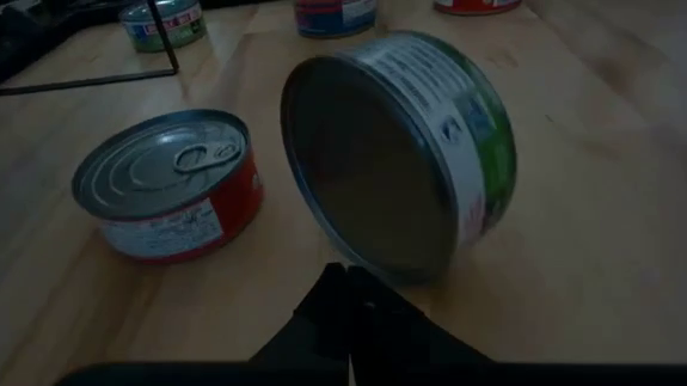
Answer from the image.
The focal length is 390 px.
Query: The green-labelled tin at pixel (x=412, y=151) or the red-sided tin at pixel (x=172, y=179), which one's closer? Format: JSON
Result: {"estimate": "green-labelled tin"}
